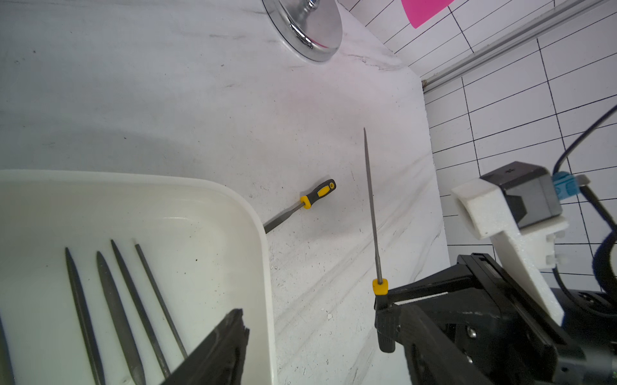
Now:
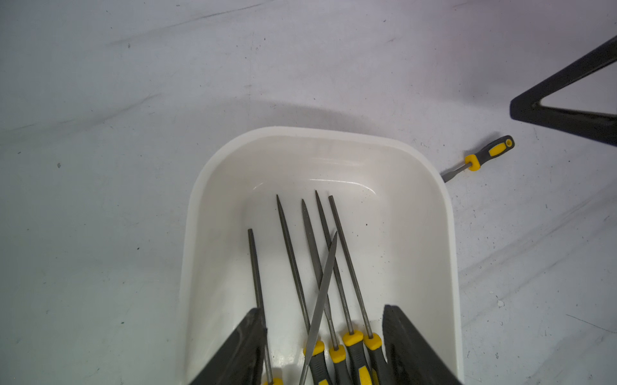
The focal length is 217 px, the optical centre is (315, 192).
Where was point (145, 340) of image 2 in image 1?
out of view
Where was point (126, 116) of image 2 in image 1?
out of view
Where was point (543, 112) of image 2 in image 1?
moved
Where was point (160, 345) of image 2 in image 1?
out of view
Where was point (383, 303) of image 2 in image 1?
hidden
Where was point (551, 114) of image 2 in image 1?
moved
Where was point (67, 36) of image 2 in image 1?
out of view
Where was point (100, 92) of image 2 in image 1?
out of view
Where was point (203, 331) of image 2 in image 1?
out of view
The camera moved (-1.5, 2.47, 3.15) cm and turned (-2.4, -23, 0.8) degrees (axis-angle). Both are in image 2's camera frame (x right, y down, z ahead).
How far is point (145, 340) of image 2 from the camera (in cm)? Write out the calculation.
Match in image 1: out of view, so can't triangulate
Depth ≈ 15.6 cm
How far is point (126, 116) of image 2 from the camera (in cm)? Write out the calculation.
Match in image 1: out of view, so can't triangulate
Depth ≈ 16.8 cm
